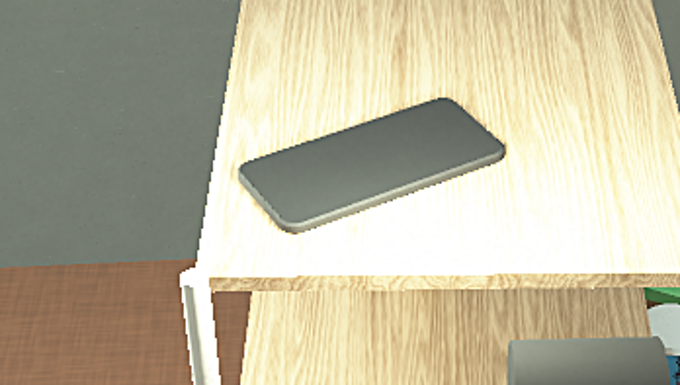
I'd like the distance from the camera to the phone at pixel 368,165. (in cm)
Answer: 100.8cm
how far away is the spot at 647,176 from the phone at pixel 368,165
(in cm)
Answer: 17.7cm
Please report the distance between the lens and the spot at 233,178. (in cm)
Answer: 101.5cm
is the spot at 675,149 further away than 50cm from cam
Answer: yes
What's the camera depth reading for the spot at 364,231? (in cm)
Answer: 96.7cm
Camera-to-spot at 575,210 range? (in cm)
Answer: 97.6cm
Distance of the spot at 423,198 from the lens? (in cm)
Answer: 99.1cm
